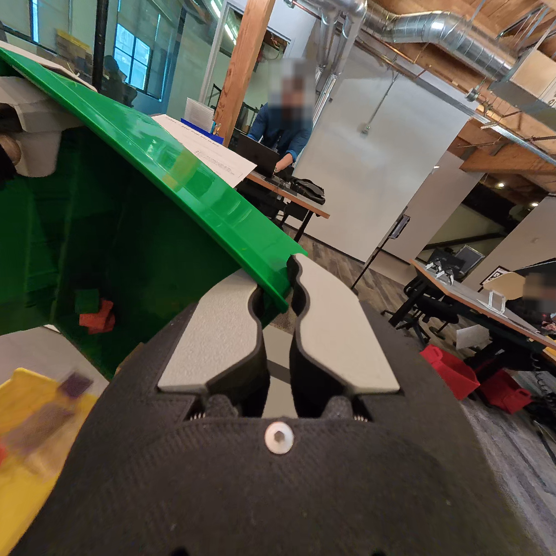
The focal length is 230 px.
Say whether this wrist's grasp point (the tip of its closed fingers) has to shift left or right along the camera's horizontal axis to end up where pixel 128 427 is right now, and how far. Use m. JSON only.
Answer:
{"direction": "left", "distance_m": 0.035}

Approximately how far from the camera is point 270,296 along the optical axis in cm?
10.9

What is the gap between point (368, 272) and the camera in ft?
15.315

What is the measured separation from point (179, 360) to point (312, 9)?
4.425m

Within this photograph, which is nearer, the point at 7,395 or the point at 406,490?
the point at 406,490

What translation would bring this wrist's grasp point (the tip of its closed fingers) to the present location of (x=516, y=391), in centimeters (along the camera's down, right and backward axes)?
(114.0, 237.4, -218.2)

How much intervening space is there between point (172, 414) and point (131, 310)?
0.248 meters

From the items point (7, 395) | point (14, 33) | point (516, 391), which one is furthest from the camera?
point (14, 33)

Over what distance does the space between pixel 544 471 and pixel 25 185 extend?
3420 mm

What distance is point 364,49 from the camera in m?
3.281

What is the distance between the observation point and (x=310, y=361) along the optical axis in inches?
2.75

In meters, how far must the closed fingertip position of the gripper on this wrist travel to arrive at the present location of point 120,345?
0.227

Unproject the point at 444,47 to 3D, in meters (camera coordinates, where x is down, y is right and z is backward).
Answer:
(-2.268, 1.644, -2.297)

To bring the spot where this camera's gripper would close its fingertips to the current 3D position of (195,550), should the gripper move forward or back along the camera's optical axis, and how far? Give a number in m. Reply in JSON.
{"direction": "back", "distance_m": 0.107}

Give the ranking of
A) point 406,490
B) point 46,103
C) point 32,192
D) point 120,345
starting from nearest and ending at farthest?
point 406,490, point 46,103, point 32,192, point 120,345

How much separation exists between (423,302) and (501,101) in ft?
10.408

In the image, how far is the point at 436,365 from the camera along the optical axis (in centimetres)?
214.2

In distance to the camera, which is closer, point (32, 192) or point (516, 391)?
point (32, 192)

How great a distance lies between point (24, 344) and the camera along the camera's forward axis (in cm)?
41.5

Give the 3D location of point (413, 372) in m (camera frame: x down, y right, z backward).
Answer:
(0.027, 0.039, -0.068)

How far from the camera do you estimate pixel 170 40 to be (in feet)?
11.985

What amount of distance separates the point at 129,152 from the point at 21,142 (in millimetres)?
94

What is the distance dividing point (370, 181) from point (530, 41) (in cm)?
219.5

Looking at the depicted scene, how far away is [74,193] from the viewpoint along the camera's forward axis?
0.195 metres

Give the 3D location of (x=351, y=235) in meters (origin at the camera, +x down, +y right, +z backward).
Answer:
(-0.860, 1.485, -4.699)

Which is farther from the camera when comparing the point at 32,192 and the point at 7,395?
the point at 7,395

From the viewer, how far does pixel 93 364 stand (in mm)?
258
